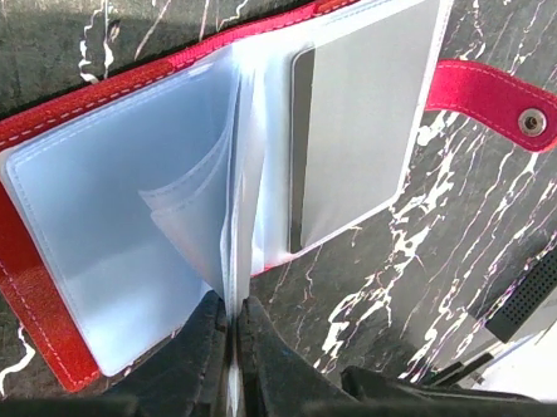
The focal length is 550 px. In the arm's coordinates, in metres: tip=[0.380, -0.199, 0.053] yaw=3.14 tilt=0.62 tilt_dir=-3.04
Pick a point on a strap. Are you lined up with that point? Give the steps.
Strap: at (482, 92)
Going straight down, the gripper lands at: (206, 273)
Error right in the picture ≈ 0.118 m
Error up in the picture ≈ 0.017 m
Picture right, in the arm's axes = (cos(yaw), sin(yaw)) = (cos(3.14), sin(3.14)) = (-1.000, 0.002)
Picture up, in the arm's axes = (-sin(yaw), cos(yaw)) = (-0.002, -1.000)
Move = error right × picture right + error up × picture up = 0.118 × (-1.000, 0.002) + 0.017 × (-0.002, -1.000) = (-0.118, -0.017) m
Goal = tip + move = (0.380, -0.199) + (-0.118, -0.017) = (0.262, -0.216) m
Length of the move = √((-0.118)² + (-0.017)²) = 0.119 m
Lined up (within 0.02 m)? 0.119 ≥ 0.02, so no
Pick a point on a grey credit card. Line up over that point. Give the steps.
Grey credit card: at (358, 73)
Going straight down, the gripper lands at: (206, 273)
Error right in the picture ≈ 0.064 m
Error up in the picture ≈ 0.037 m
Picture right, in the arm's axes = (cos(yaw), sin(yaw)) = (cos(3.14), sin(3.14)) = (-1.000, 0.002)
Picture up, in the arm's axes = (-sin(yaw), cos(yaw)) = (-0.002, -1.000)
Move = error right × picture right + error up × picture up = 0.064 × (-1.000, 0.002) + 0.037 × (-0.002, -1.000) = (-0.064, -0.037) m
Goal = tip + move = (0.380, -0.199) + (-0.064, -0.037) = (0.316, -0.236) m
Length of the move = √((-0.064)² + (-0.037)²) = 0.074 m
Already lined up (within 0.02 m)? 0.074 ≥ 0.02, so no
